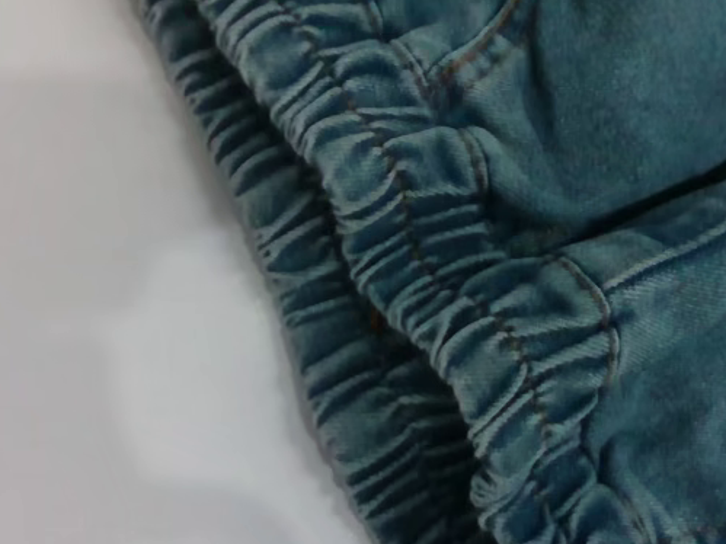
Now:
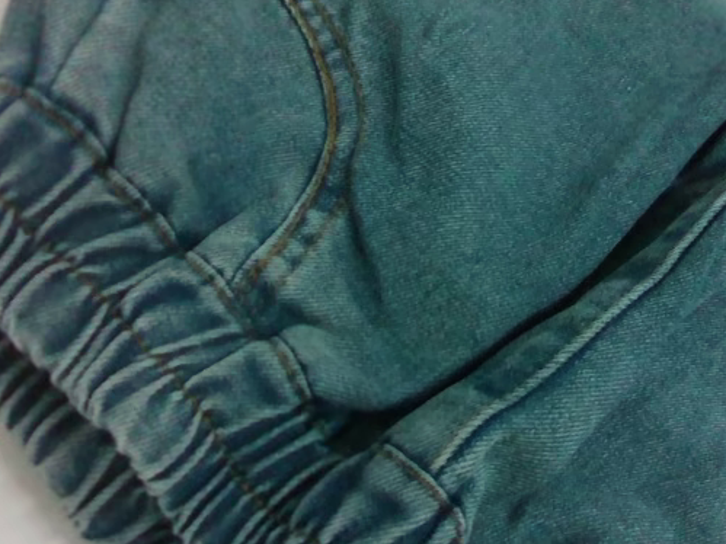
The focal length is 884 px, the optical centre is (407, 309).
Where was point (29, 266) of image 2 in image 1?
[263, 11]
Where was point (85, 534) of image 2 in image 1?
[270, 267]
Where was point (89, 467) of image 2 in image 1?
[285, 206]
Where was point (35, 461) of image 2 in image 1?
[238, 192]
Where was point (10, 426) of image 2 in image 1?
[220, 157]
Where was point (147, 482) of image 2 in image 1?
[342, 219]
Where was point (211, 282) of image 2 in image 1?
[411, 68]
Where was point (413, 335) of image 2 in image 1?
[578, 164]
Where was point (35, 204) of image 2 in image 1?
out of view
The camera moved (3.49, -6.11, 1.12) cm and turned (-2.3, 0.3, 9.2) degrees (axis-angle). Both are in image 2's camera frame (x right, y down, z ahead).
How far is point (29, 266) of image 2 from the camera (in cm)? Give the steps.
Same point in image 1: (263, 11)
Lens distortion: small
Without the rotation = (263, 11) rotated by (2.3, -0.3, -9.2) degrees = (207, -1)
Parallax in y = -1 - 266 = -267 px
Pixels from centre = -1 - 309 = -310 px
Depth = (focal length · move down - pixels from centre · move ahead) / parallax = (884 · (-6.11) - (-310) · 1.12) / (-267) = (-5401.24 - (-347.2)) / (-267) = -5054.04 / (-267) = 18.9 cm
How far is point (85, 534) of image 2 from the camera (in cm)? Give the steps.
Same point in image 1: (270, 267)
Lens distortion: small
Without the rotation = (270, 267) rotated by (2.3, -0.3, -9.2) degrees = (257, 254)
Parallax in y = 254 - 534 = -280 px
Pixels from centre = 254 - 309 = -55 px
Depth = (focal length · move down - pixels from centre · move ahead) / parallax = (884 · (-6.11) - (-55) · 1.12) / (-280) = (-5401.24 - (-61.6)) / (-280) = -5339.64 / (-280) = 19.1 cm
